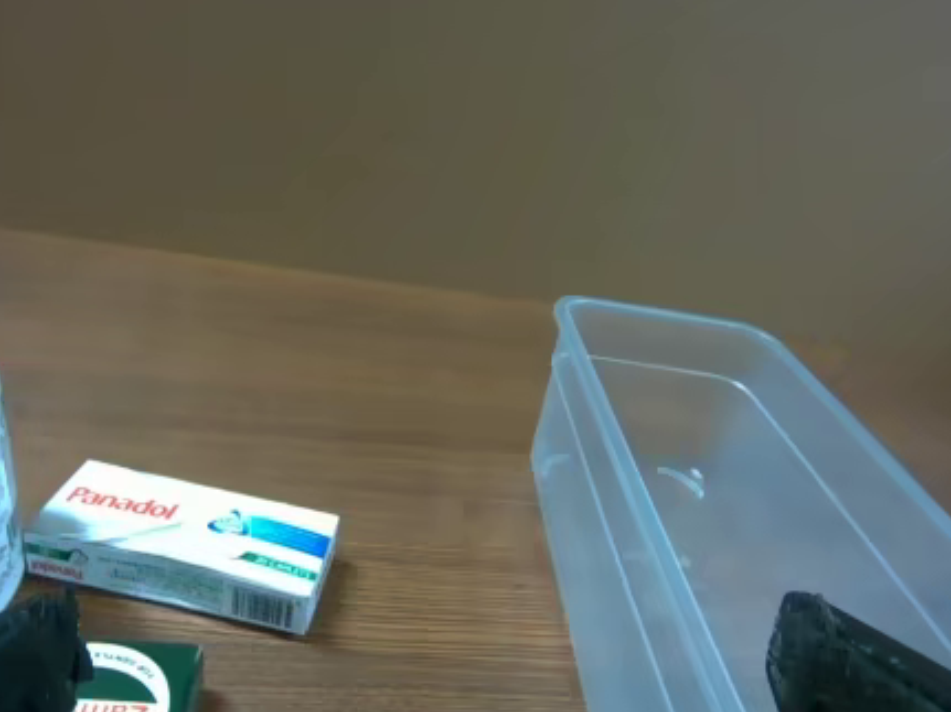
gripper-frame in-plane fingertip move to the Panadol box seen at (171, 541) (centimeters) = left 10, down 11
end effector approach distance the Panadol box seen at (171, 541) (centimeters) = 16
